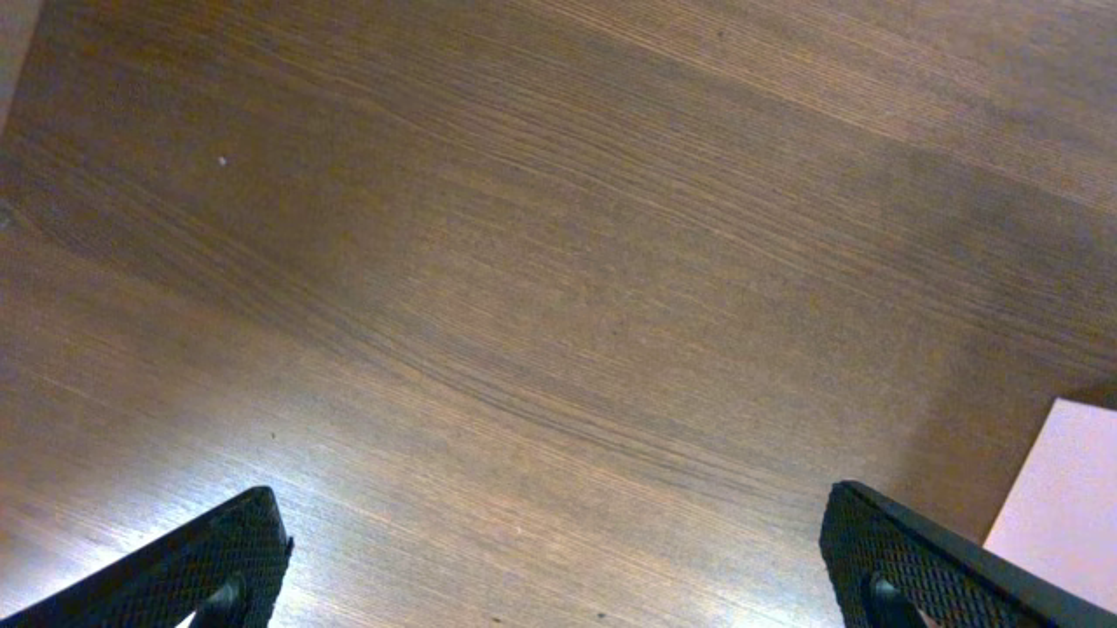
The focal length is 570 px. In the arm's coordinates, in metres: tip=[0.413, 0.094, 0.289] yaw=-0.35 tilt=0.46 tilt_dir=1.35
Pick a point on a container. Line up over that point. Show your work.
Container: at (1062, 498)
Where the gripper would land: (587, 364)
Error right in the picture ≈ 0.293 m
Error up in the picture ≈ -0.075 m
Picture right, in the arm's axes = (cos(yaw), sin(yaw)) = (cos(-0.35), sin(-0.35)) = (0.939, -0.343)
Picture up, in the arm's axes = (-sin(yaw), cos(yaw)) = (0.343, 0.939)
Move = error right * picture right + error up * picture up = 0.293 * (0.939, -0.343) + (-0.075) * (0.343, 0.939) = (0.249, -0.171) m
New position = tip + move = (0.413, 0.094) + (0.249, -0.171) = (0.662, -0.077) m
Length of the move = sqrt(0.249^2 + (-0.171)^2) = 0.302 m
Lined up already (within 0.02 m)? 0.302 >= 0.02, so no
